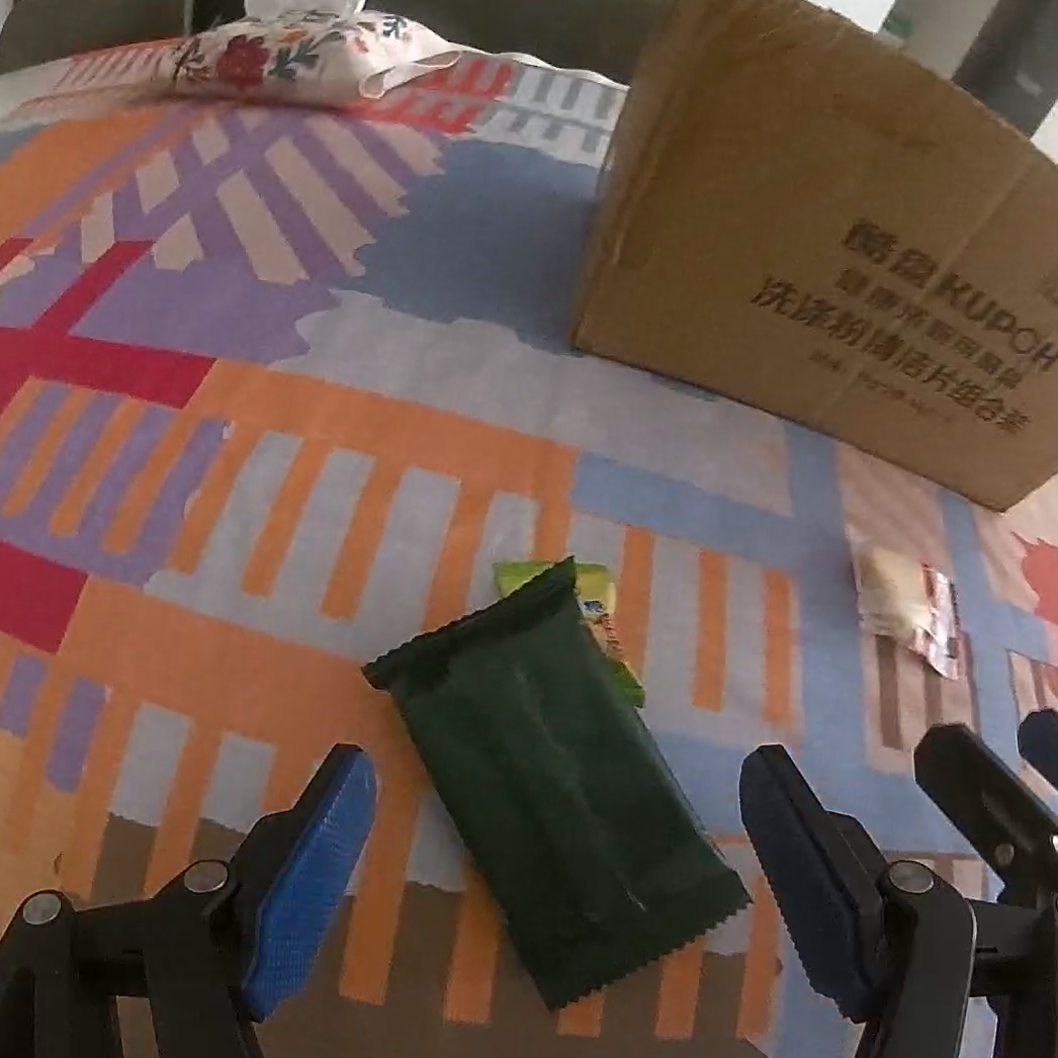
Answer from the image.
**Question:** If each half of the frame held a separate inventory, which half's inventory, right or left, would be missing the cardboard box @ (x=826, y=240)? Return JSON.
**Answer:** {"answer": "left"}

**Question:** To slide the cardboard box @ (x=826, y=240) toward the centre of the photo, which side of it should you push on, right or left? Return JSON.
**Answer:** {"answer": "right"}

